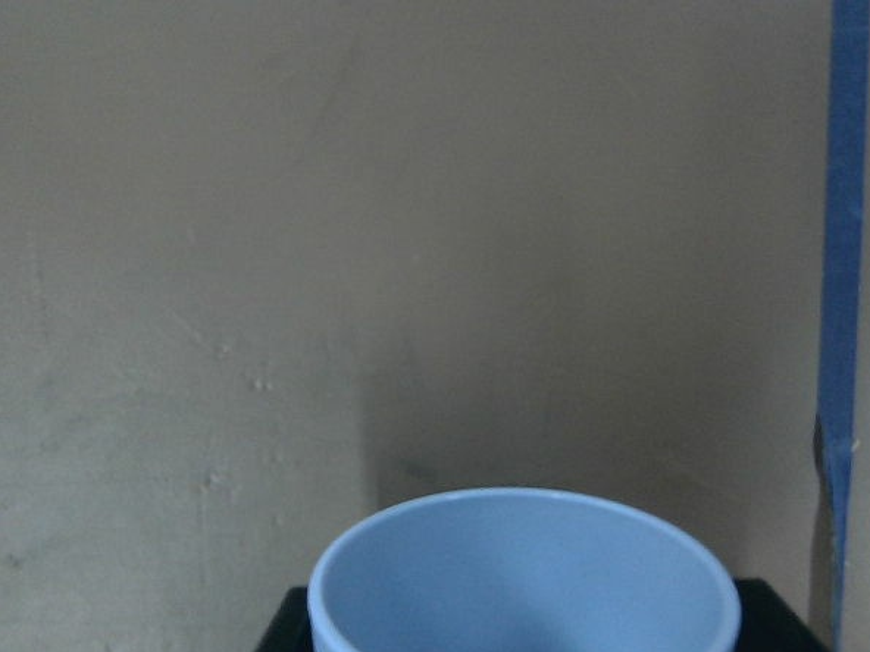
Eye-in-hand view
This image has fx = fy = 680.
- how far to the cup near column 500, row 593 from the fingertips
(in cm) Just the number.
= 0.7
